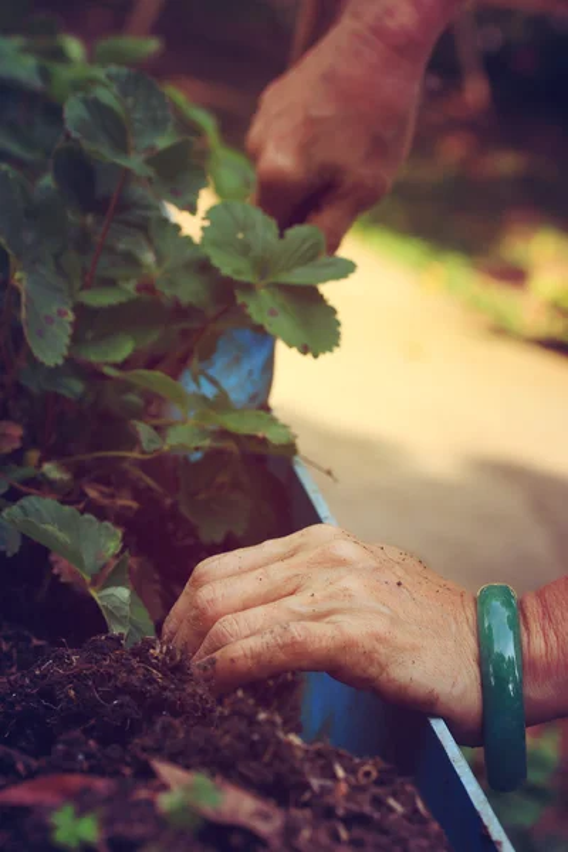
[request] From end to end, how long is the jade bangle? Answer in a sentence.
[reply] It's 3 in long.
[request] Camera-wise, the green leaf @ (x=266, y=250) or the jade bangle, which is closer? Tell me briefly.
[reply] The jade bangle.
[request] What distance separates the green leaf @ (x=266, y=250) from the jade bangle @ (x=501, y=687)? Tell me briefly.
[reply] About 9 in apart.
